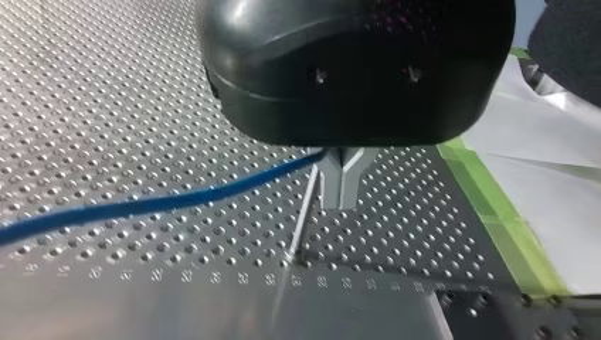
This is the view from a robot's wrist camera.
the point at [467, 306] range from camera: 33 cm.
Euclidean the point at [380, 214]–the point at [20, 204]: 30 cm.
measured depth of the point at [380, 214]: 40 cm.
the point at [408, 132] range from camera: 9 cm.
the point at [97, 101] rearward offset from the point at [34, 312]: 18 cm.
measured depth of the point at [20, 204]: 32 cm.
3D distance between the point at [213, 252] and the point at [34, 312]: 12 cm.
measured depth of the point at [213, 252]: 33 cm.
